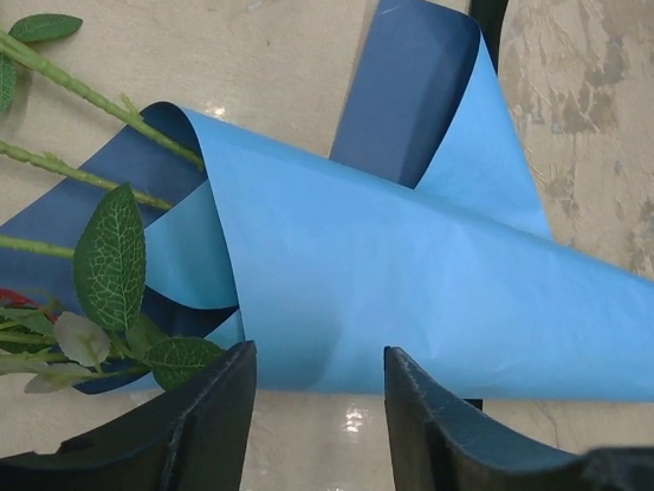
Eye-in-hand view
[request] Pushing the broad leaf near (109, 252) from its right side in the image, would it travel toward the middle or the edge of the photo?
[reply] the edge
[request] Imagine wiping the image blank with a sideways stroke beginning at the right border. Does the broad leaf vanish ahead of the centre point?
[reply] no
